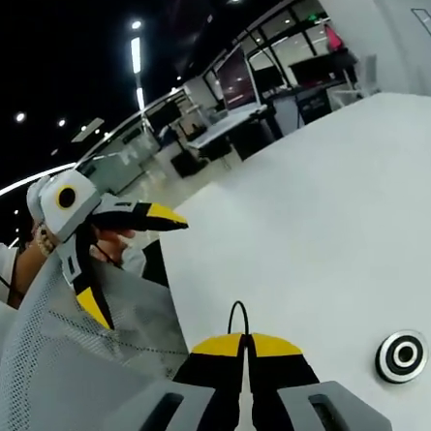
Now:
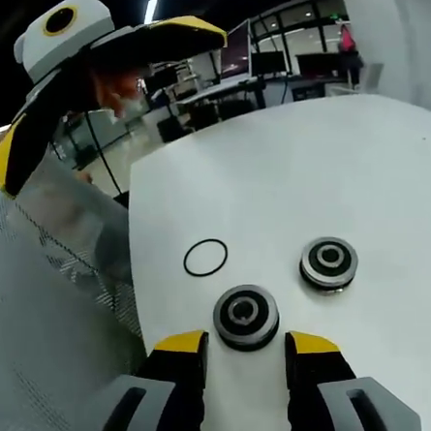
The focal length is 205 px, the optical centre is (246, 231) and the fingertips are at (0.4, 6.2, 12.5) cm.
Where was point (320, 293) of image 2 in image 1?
[395, 385]
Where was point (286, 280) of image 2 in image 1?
[362, 375]
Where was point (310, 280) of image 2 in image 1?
[386, 377]
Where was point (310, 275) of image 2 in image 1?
[387, 373]
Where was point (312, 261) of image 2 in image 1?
[389, 362]
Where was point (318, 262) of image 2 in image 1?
[394, 364]
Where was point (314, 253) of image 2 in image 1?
[390, 354]
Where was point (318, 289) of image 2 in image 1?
[393, 383]
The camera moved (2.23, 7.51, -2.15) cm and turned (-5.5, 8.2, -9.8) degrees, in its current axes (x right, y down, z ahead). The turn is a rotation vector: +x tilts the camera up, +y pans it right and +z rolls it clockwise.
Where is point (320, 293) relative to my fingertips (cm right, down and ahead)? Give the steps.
Match in image 1: (395, 385)
Lens distortion: too large to triangulate
Depth ≈ 13.7 cm
Right of the camera ≈ 5.3 cm
Down from the camera ≈ 4.5 cm
From the fingertips = (right, down, depth) − fingertips = (5.3, 4.5, 13.7) − (0.4, 6.2, 12.5) = (4.9, -1.7, 1.2) cm
Between the fingers? maybe
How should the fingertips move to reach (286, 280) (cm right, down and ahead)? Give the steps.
Match in image 1: (362, 375)
Lens distortion: too large to triangulate
Depth ≈ 15.3 cm
Right of the camera = (x − centre x) × depth / focal length = (286 − 246) × 15.3 / 205 = 3.0 cm
Down from the camera = (y − centre y) × depth / focal length = (280 − 231) × 15.3 / 205 = 3.7 cm
From the fingertips = (right, down, depth) − fingertips = (3.0, 3.7, 15.3) − (0.4, 6.2, 12.5) = (2.6, -2.5, 2.8) cm
Between the fingers? no
